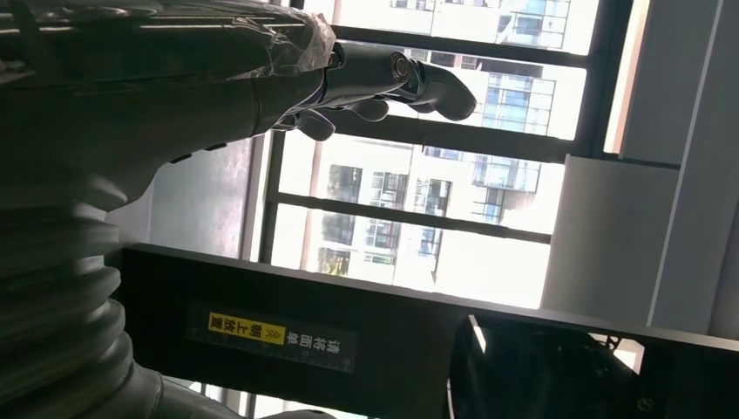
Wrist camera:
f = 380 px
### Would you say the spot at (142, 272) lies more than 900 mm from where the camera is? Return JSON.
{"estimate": false}

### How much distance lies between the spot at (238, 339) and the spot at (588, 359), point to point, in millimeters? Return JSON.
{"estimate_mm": 379}

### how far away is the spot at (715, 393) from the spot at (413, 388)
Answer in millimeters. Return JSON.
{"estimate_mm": 298}

